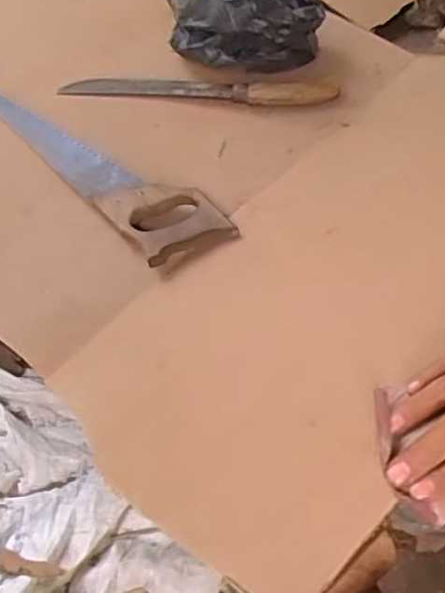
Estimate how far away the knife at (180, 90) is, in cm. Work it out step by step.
Edges: (57, 92), (339, 94)
Physical size parallel to the image plane ≈ 36.2 cm
Size in pixels = sqrt((339 - 57)^2 + (94 - 92)^2) = 282 px
Focal length ≈ 650 px
Distance from the camera = focal length * physical size / size in pixels = 650 * 36.2 / 282 = 83.4 cm
